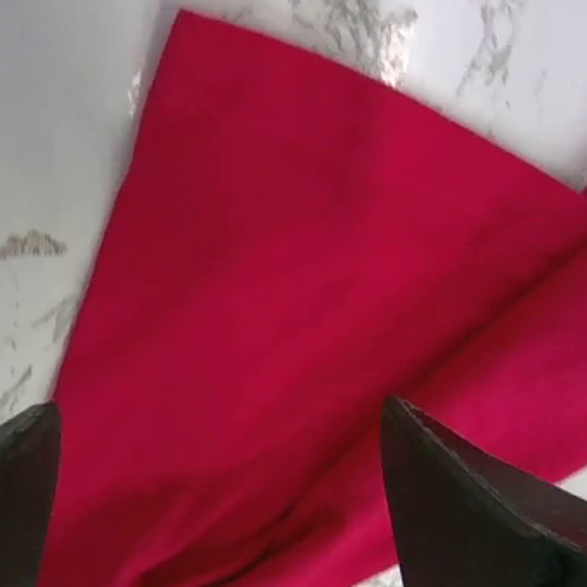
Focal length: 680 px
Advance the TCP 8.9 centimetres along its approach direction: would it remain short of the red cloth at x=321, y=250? no
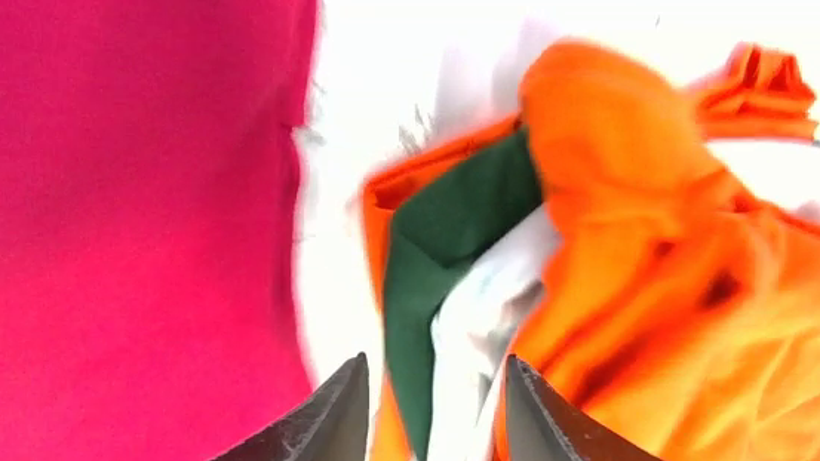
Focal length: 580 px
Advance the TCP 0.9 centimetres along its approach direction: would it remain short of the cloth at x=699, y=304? yes
